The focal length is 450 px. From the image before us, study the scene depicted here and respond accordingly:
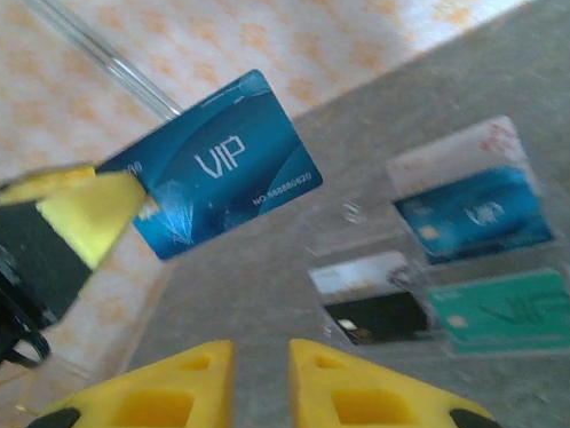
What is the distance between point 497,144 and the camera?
0.300m

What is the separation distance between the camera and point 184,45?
786mm

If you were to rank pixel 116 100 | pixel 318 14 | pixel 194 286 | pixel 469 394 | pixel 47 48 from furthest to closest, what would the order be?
1. pixel 116 100
2. pixel 47 48
3. pixel 194 286
4. pixel 318 14
5. pixel 469 394

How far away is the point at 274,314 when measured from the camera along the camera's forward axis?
0.522m

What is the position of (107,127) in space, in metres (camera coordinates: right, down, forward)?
(-0.344, -0.167, 0.841)

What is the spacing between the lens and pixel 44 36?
2.569ft

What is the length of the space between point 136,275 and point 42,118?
1.083 feet

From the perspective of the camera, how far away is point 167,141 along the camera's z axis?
0.588ft

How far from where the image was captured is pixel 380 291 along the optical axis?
1.197 feet

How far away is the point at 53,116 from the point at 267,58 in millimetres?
397

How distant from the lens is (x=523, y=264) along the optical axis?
29.8 cm

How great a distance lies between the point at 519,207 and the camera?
29.4 centimetres

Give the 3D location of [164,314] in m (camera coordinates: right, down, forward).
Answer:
(-0.193, 0.160, 0.712)

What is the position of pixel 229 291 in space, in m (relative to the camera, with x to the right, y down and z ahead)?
(-0.077, 0.106, 0.617)

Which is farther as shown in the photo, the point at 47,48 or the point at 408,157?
the point at 47,48

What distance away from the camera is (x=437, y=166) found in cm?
32.6

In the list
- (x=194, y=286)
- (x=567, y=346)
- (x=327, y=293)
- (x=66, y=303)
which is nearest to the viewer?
(x=66, y=303)

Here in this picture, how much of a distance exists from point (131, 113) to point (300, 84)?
0.356 metres

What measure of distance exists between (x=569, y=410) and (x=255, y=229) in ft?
1.487

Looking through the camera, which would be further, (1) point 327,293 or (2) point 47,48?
(2) point 47,48

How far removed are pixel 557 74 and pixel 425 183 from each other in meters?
0.225

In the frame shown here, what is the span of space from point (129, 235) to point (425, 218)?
646 mm

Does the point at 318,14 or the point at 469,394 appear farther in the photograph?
the point at 318,14
